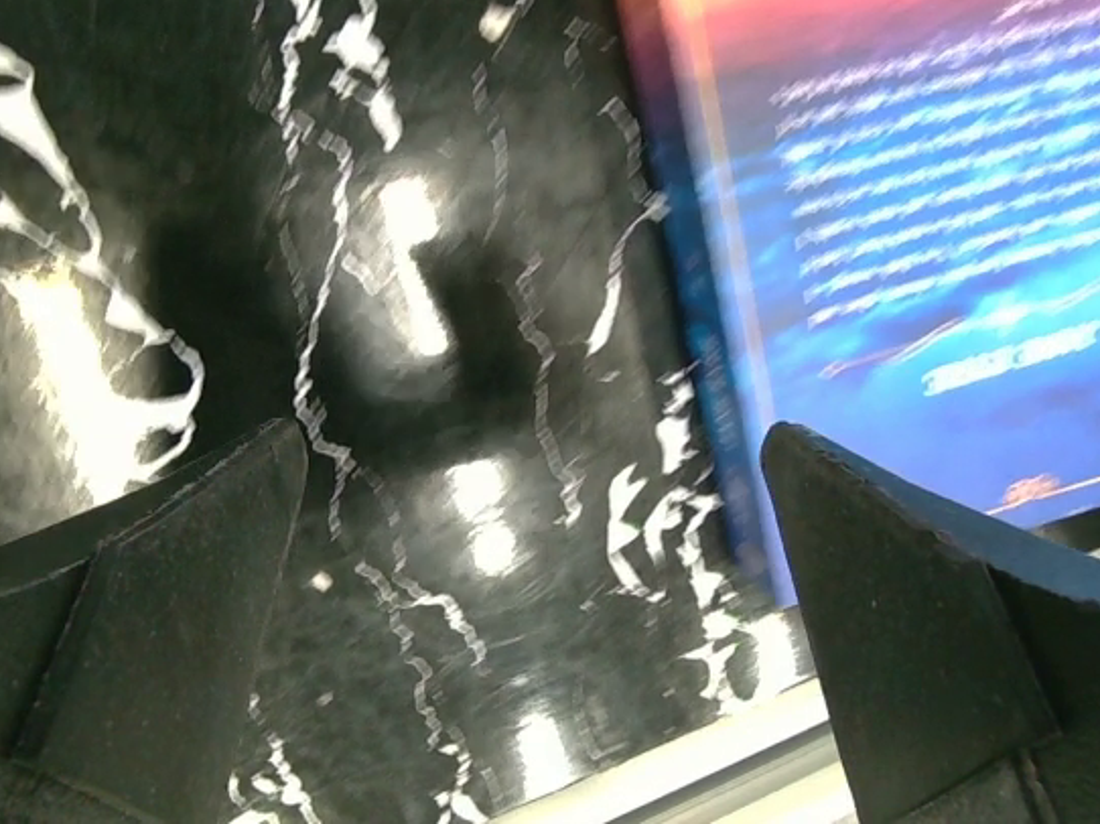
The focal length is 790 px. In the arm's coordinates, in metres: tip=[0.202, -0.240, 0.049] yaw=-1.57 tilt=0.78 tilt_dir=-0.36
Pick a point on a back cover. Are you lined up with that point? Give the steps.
Back cover: at (924, 47)
Where the gripper would land if lowered straight down: (484, 401)
Offset right in the image ≈ 0.092 m
Offset up in the image ≈ 0.082 m
Image right, in the arm's axes = (cos(yaw), sin(yaw)) = (cos(-1.57), sin(-1.57)) = (0.001, -1.000)
Image up, in the arm's axes = (-sin(yaw), cos(yaw)) = (1.000, 0.001)
Move = offset right * image right + offset up * image up = 0.092 * (0.001, -1.000) + 0.082 * (1.000, 0.001) = (0.082, -0.092) m
New position = tip + move = (0.202, -0.240) + (0.082, -0.092) = (0.284, -0.332) m
Length of the move = sqrt(0.082^2 + (-0.092)^2) = 0.123 m
Lined up (within 0.02 m)? 0.123 >= 0.02, so no
